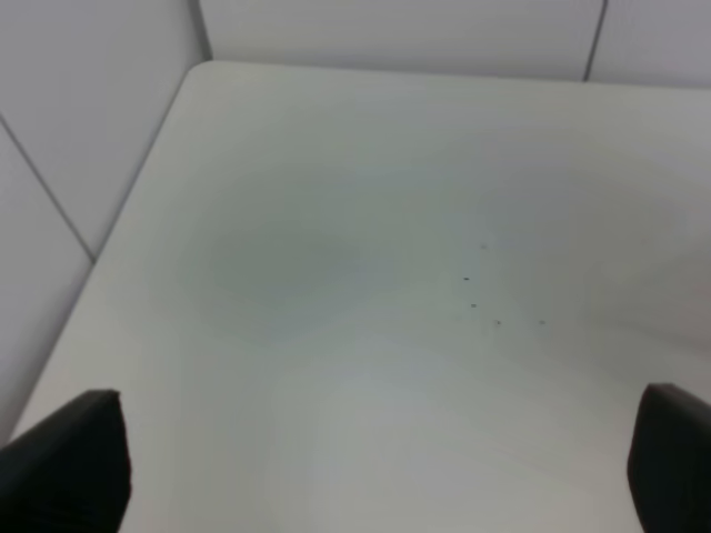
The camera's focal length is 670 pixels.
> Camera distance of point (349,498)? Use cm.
45.9 cm
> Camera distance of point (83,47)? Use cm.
58.0 cm
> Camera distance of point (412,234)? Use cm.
58.2 cm
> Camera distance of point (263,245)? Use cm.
58.6 cm
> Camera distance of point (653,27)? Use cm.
65.9 cm
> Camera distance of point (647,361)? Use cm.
50.5 cm
